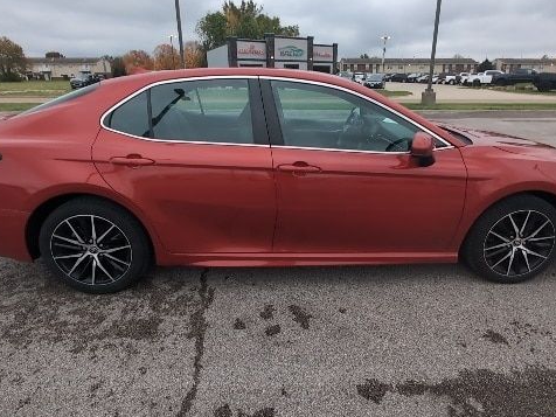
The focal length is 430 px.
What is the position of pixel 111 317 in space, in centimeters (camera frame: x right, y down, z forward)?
(-109, 71, 293)

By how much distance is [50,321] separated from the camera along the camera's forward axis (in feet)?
9.49

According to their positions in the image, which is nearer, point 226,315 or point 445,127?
point 226,315

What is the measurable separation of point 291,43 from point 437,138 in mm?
36546

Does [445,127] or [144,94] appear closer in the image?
[144,94]

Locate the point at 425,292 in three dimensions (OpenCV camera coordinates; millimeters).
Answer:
(1084, 615, 3126)

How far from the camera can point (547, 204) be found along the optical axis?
10.0 ft

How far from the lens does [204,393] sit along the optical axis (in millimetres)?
2261

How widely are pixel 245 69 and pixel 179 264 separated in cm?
149

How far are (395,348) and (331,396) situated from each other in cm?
56

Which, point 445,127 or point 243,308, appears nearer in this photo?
point 243,308

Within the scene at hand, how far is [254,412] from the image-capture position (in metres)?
2.13

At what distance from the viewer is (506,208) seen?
3040mm

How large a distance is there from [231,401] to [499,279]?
7.22 ft

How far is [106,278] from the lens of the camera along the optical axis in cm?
317

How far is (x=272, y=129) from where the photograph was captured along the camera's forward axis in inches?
116

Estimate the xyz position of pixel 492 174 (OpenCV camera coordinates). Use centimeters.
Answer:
(150, -24, 295)

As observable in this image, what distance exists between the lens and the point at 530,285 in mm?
3201

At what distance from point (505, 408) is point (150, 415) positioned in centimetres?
174

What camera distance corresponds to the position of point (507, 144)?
3312mm

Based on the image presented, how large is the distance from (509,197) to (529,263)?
57 centimetres
